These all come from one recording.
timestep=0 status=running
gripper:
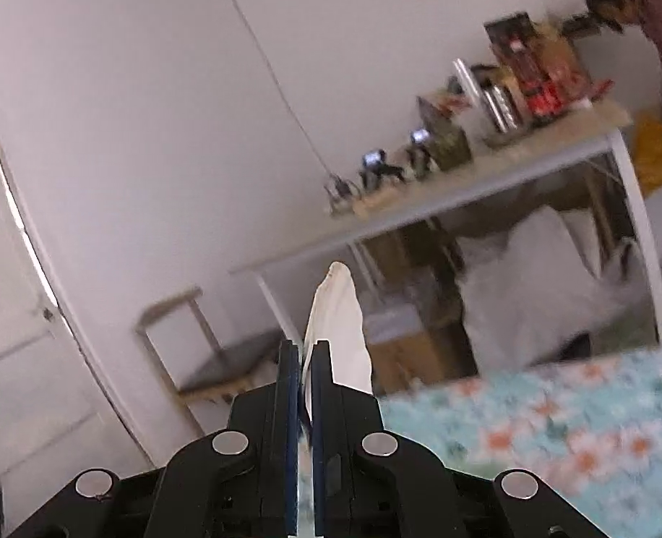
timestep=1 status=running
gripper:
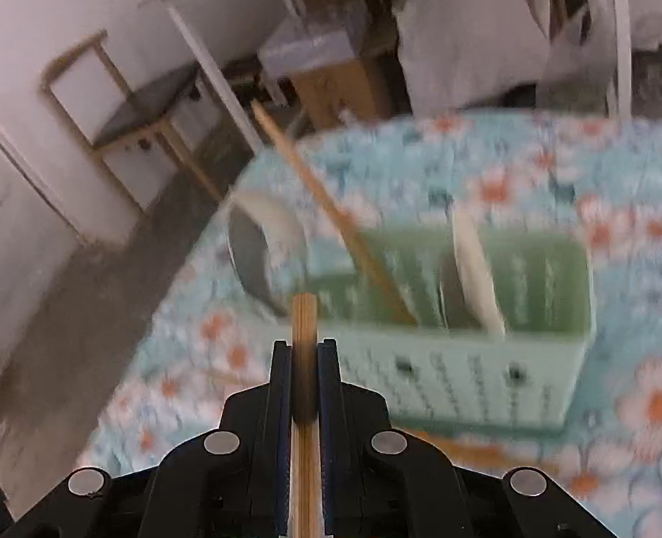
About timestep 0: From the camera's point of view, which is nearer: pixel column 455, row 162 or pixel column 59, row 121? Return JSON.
{"estimate": "pixel column 455, row 162"}
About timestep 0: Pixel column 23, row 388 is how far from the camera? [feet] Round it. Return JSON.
{"estimate_ft": 5}
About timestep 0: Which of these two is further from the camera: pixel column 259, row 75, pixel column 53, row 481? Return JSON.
{"estimate": "pixel column 259, row 75"}
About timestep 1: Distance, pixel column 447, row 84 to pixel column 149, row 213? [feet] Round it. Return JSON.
{"estimate_ft": 4}
